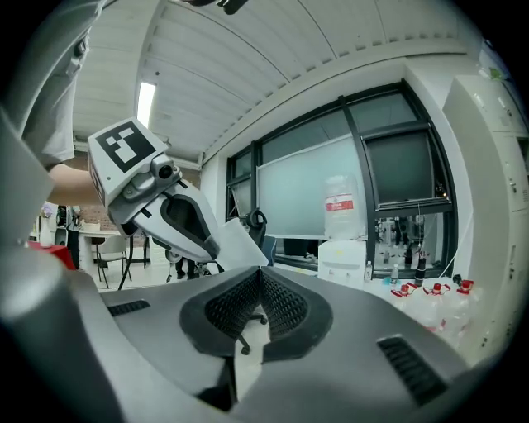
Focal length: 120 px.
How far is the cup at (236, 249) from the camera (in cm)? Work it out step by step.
Actual size ≈ 5.4 cm
Opposite edges: (218, 263), (252, 238)
Size in pixels = sqrt((252 - 218)^2 + (263 - 238)^2) = 42 px
Distance = focal length * actual size / size in pixels = 120 * 5.4 / 42 = 15.4 cm
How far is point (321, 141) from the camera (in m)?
1.54
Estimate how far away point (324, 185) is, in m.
0.85
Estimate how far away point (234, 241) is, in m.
0.15
